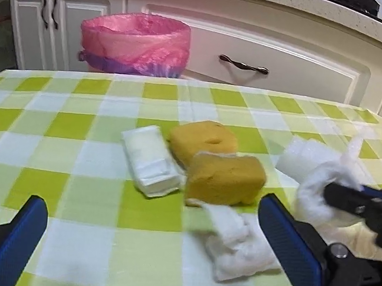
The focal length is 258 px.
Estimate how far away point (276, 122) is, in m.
0.36
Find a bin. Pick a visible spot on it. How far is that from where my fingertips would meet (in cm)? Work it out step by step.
Where the fingertips would meet: at (153, 193), depth ≈ 13.1 cm
Bin: at (136, 46), depth ≈ 45.8 cm
Forward = object depth - fingertip depth = 45.8 - 13.1 = 32.7 cm
Right of the fingertips ≈ -3.2 cm
Down from the fingertips ≈ -18.2 cm
Distance = sqrt(forward^2 + right^2 + down^2) = sqrt(32.7^2 + (-3.2)^2 + (-18.2)^2) = 37.6 cm
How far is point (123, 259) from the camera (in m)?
0.18
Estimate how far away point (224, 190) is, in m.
0.20
